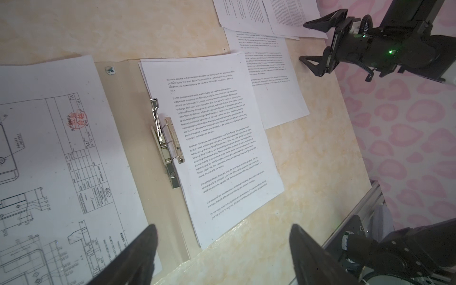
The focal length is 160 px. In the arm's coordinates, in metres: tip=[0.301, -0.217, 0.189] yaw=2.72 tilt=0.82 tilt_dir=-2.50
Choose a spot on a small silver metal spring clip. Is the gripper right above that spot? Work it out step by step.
Small silver metal spring clip: at (166, 140)
Going straight down, the gripper lands at: (166, 201)
Error right in the image ≈ -0.008 m
Error up in the image ≈ 0.087 m
Image right, in the arm's axes = (cos(yaw), sin(yaw)) = (cos(2.72), sin(2.72)) = (-0.912, 0.409)
Image up, in the arm's axes = (-sin(yaw), cos(yaw)) = (-0.409, -0.912)
Move = error right × image right + error up × image up = -0.008 × (-0.912, 0.409) + 0.087 × (-0.409, -0.912) = (-0.028, -0.083) m
Goal = tip + move = (0.301, -0.217) + (-0.028, -0.083) = (0.273, -0.300) m
Length of the move = √((-0.028)² + (-0.083)²) = 0.088 m
Lined up (within 0.02 m)? 0.088 ≥ 0.02, so no
